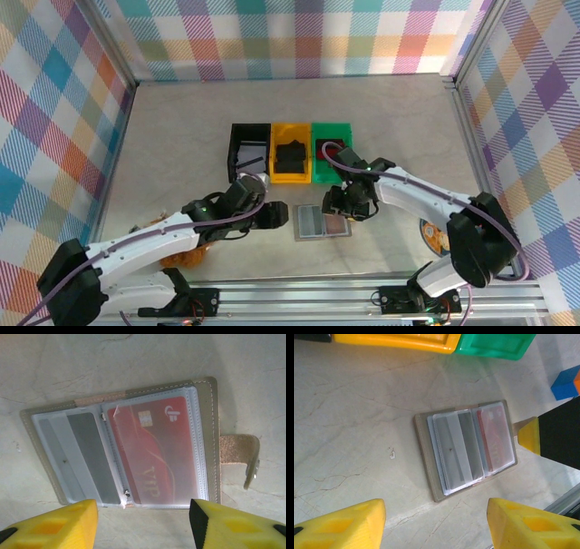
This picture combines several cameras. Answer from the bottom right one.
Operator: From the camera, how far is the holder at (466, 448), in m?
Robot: about 0.221 meters
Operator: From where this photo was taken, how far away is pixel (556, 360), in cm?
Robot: about 36.3 centimeters
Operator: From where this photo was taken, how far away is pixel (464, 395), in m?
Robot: about 0.238 meters
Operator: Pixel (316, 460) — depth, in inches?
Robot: about 6.0 inches
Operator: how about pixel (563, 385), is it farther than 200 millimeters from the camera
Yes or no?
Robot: yes
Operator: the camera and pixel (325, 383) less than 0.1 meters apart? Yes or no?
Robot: no
